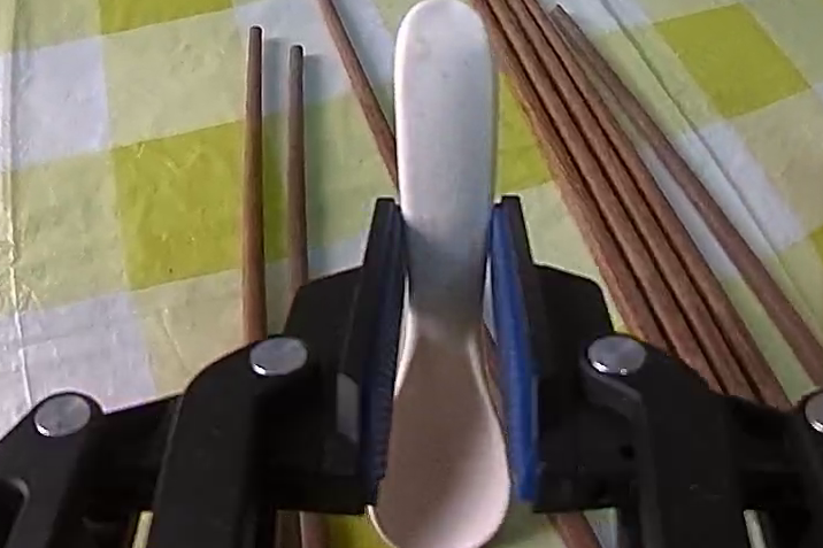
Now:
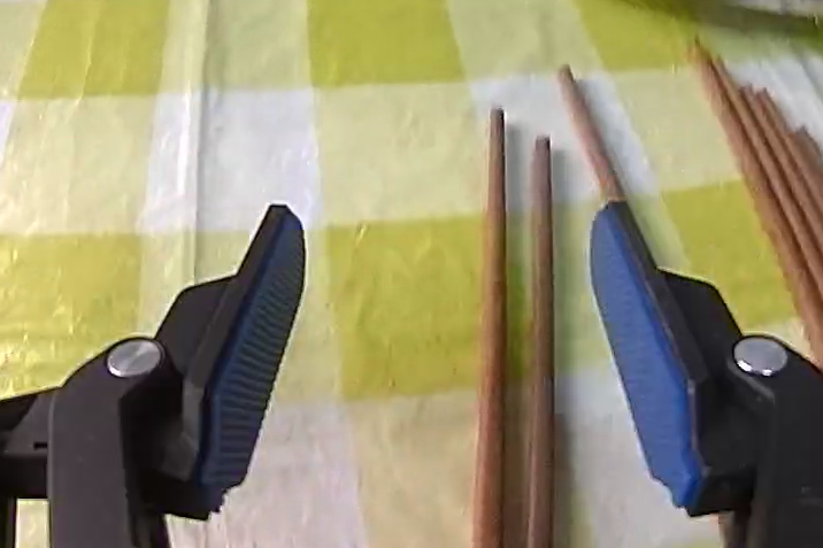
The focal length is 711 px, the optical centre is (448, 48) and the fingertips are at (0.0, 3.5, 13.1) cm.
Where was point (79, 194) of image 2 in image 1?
out of view
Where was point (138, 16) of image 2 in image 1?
out of view
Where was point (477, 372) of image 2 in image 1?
[239, 252]
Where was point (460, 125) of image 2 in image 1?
[226, 46]
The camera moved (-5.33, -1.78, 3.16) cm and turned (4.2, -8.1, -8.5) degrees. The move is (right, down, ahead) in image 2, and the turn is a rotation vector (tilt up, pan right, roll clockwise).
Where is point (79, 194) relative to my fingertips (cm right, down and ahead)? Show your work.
Match in image 1: out of view, so can't triangulate
Depth ≈ 20.5 cm
Right of the camera ≈ -12.0 cm
Down from the camera ≈ 4.7 cm
From the fingertips = (right, down, depth) − fingertips = (-12.0, 4.7, 20.5) − (0.0, 3.5, 13.1) = (-12.0, 1.2, 7.4) cm
Is that point where the fingertips would close? no
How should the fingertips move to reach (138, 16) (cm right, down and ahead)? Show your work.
Match in image 1: out of view, so can't triangulate
Depth ≈ 26.7 cm
Right of the camera ≈ -12.5 cm
Down from the camera ≈ -1.3 cm
From the fingertips = (right, down, depth) − fingertips = (-12.5, -1.3, 26.7) − (0.0, 3.5, 13.1) = (-12.5, -4.8, 13.6) cm
Is that point where the fingertips would close? no
